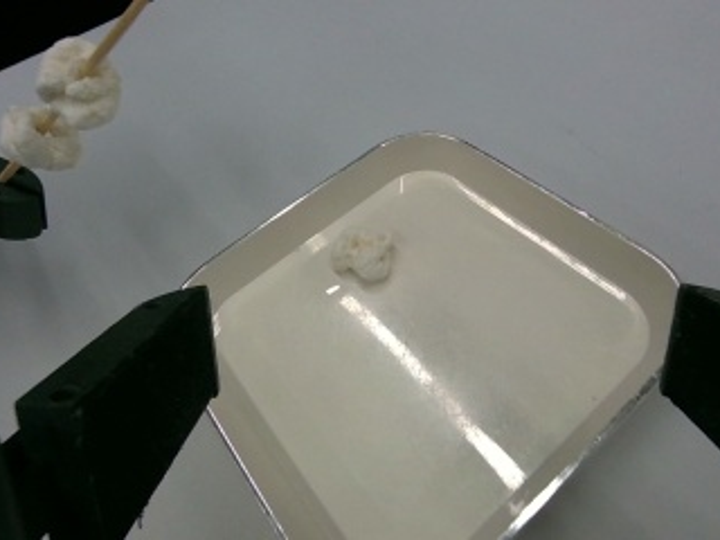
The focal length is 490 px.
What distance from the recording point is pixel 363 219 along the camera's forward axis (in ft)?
0.743

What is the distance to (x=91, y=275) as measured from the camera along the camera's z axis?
249mm

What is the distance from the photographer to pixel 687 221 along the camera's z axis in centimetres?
18.8

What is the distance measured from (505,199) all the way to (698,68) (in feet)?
0.455

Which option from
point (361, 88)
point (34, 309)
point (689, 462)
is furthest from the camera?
point (361, 88)

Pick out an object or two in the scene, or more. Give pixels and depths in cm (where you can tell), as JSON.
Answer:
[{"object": "shallow white tray", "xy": [291, 214], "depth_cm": 21.8}, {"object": "skewer", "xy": [127, 21]}]

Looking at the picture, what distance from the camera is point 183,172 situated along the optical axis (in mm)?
283

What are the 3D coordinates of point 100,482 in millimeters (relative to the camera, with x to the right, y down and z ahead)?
(-32, 26, 63)

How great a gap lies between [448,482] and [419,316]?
62 millimetres

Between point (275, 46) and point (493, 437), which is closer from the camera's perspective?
point (493, 437)

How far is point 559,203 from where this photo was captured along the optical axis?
0.603 feet

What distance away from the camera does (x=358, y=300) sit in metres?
0.200

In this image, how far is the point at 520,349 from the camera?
170mm

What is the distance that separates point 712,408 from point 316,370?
132 mm

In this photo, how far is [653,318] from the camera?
0.530 ft

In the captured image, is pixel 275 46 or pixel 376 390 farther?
pixel 275 46

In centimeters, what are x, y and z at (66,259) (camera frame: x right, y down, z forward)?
(-15.0, -0.5, 26.0)
